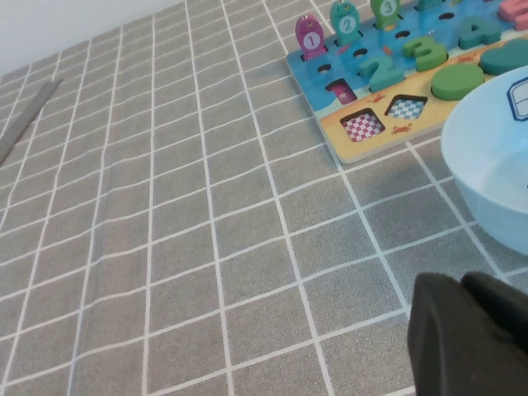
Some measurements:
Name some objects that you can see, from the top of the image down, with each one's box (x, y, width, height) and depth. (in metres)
- wooden number puzzle board: [287, 0, 241, 163]; 0.362 m
- teal number peg: [330, 0, 31, 46]; 0.434 m
- green number puzzle piece: [459, 16, 43, 34]; 0.379 m
- green number puzzle piece: [403, 36, 44, 36]; 0.377 m
- green number puzzle piece: [480, 38, 48, 37]; 0.343 m
- green number puzzle piece: [359, 55, 46, 37]; 0.380 m
- green round puzzle piece: [431, 63, 53, 38]; 0.345 m
- light blue bowl: [441, 67, 87, 188]; 0.287 m

